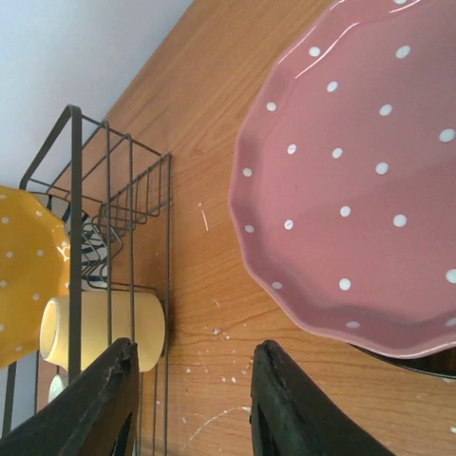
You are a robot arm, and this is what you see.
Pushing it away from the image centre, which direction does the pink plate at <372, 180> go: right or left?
right

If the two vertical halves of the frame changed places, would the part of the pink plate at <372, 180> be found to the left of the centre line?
yes

